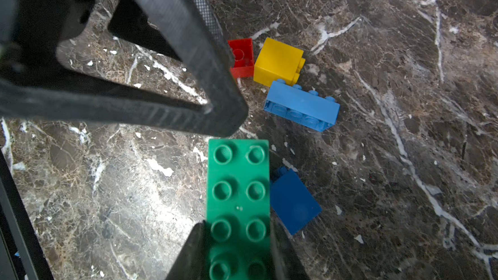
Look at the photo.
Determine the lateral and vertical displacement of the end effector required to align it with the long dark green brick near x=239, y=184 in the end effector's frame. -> Correction is 0.2 centimetres to the right and 2.2 centimetres up.
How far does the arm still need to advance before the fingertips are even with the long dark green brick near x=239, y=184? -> It's 0.7 centimetres.
